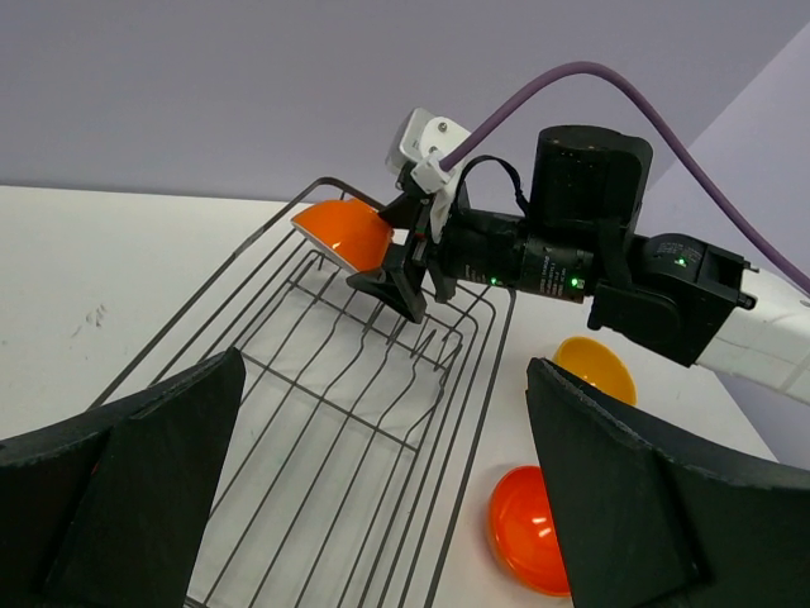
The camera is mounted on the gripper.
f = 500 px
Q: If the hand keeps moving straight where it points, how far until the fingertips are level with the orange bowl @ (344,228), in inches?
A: Approx. 9.9 inches
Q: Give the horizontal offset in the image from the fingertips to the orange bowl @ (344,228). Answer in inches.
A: 1.9 inches to the left
